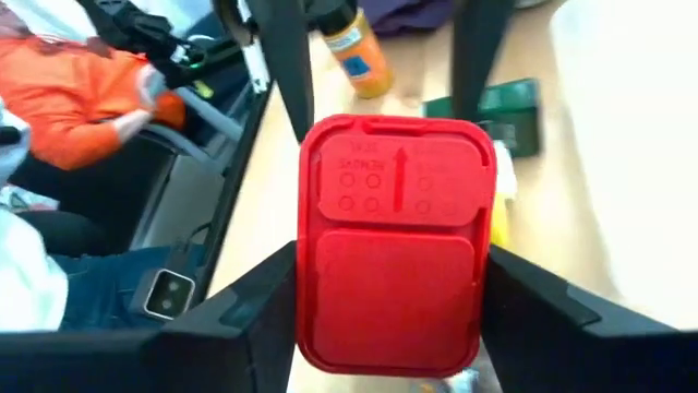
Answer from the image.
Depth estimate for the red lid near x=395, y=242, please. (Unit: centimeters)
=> 8.5 centimeters
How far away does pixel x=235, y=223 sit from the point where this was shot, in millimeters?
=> 439 millimeters
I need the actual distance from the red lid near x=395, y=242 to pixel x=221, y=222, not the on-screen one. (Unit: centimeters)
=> 38.4 centimeters
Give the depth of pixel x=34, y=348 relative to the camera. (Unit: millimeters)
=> 36 millimeters
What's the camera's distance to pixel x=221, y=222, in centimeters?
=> 43.2 centimeters
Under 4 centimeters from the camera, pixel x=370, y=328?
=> Nope
